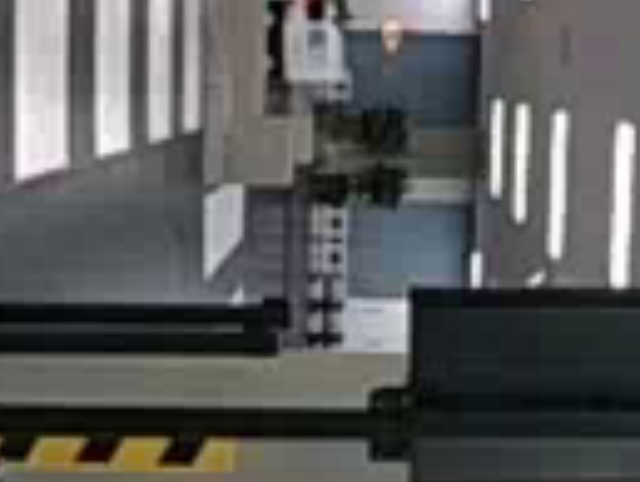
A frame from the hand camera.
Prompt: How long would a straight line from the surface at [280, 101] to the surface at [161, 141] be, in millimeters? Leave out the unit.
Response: 4131

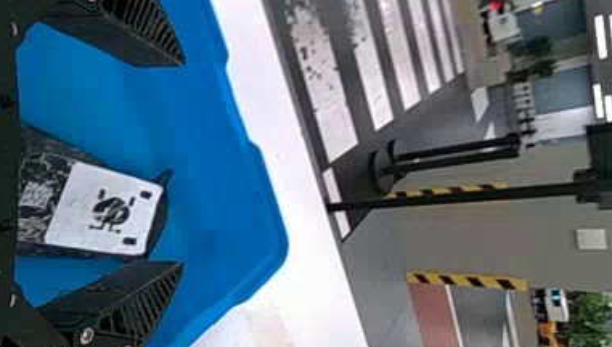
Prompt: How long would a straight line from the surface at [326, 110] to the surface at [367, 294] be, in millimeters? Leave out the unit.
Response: 1168

